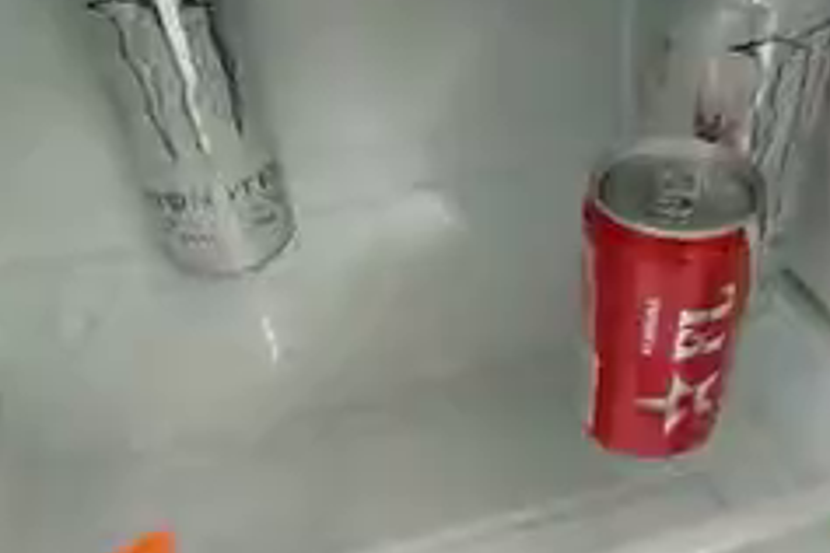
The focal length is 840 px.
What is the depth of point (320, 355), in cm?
50.4
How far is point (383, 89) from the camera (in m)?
0.420
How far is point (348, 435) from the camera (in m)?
0.520
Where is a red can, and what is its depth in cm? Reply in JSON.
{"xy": [674, 204], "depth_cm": 24.8}
